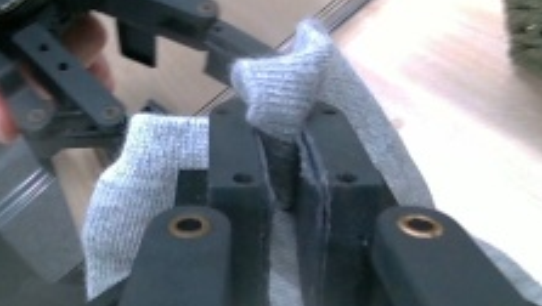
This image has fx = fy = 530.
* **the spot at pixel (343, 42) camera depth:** 274 mm.
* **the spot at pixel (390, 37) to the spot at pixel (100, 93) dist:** 155 mm.
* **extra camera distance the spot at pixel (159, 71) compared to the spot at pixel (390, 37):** 61 mm.
